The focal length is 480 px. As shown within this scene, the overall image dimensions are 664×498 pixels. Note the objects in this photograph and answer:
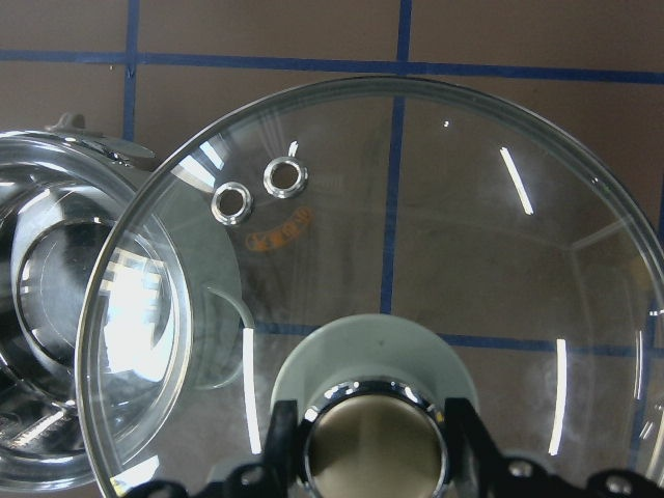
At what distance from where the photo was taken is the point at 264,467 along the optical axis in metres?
0.11

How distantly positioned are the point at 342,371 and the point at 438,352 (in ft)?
0.11

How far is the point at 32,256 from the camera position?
15.77 inches

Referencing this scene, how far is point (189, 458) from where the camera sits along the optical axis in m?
0.24

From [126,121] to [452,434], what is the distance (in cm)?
41.0

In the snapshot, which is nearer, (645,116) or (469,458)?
(469,458)

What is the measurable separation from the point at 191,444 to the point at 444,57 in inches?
14.02

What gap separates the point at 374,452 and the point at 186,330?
152 millimetres

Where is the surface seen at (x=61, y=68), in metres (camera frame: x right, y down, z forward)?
(-0.251, -0.160, 0.432)

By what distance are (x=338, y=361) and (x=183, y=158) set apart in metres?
0.12

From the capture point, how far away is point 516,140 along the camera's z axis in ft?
0.71

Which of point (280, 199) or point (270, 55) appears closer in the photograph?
point (280, 199)

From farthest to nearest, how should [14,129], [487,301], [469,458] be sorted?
[14,129] > [487,301] > [469,458]

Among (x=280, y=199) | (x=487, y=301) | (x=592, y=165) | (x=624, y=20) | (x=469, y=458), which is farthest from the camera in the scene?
(x=624, y=20)

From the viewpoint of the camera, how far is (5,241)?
15.30 inches

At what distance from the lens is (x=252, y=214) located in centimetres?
24.1

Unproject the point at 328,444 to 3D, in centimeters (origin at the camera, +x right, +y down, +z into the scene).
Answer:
(-0.3, 5.4, 13.1)

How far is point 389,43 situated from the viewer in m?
0.42

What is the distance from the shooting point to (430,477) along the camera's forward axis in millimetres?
128

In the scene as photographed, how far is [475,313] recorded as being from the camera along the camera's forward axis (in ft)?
1.30

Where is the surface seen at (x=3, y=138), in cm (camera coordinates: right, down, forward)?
(-22.0, -7.1, 31.4)

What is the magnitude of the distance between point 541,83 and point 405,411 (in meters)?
0.37

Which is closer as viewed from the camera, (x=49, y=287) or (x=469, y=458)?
(x=469, y=458)
